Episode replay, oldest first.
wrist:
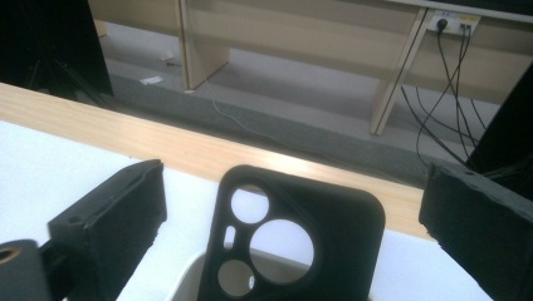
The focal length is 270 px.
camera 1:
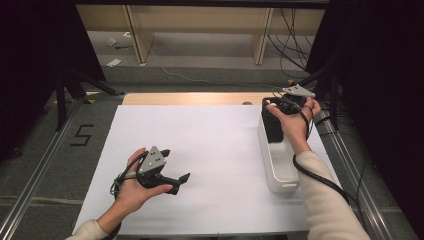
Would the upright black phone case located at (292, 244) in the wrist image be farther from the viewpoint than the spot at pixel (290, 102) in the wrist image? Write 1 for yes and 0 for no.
0

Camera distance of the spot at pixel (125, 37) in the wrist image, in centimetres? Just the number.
235.8

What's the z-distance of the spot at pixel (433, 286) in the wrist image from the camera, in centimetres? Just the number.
23.2

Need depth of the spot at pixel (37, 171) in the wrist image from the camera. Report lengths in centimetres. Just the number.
29.7

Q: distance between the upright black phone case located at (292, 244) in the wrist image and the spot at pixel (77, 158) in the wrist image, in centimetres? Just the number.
26.4

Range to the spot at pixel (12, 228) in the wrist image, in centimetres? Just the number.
24.3

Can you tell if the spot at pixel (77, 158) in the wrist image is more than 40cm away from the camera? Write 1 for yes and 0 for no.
0

